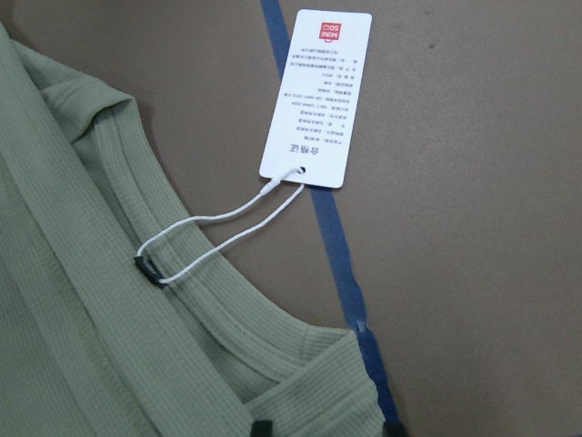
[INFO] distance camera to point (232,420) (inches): 6.3
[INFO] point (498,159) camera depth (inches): 7.5
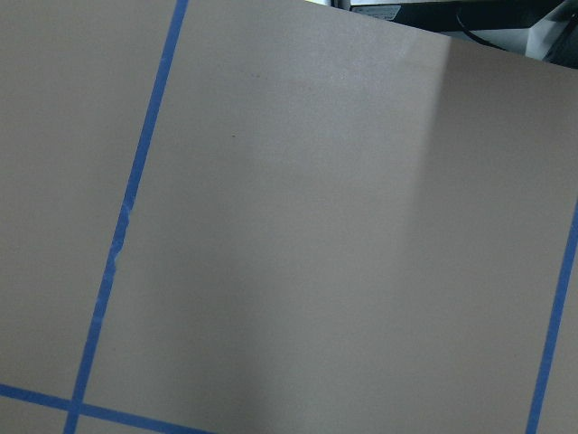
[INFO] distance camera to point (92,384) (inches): 14.3
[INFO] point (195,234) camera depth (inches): 14.7
